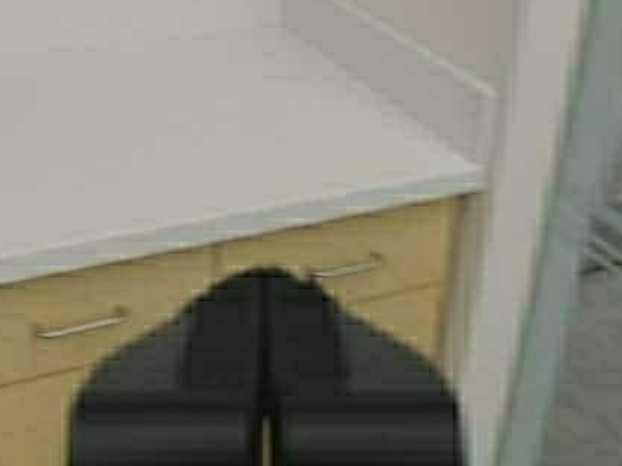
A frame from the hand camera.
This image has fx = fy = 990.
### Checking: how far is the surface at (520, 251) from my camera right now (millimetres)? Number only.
1258

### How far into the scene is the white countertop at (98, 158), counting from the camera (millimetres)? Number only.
1164

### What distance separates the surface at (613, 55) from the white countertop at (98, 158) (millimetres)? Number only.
609

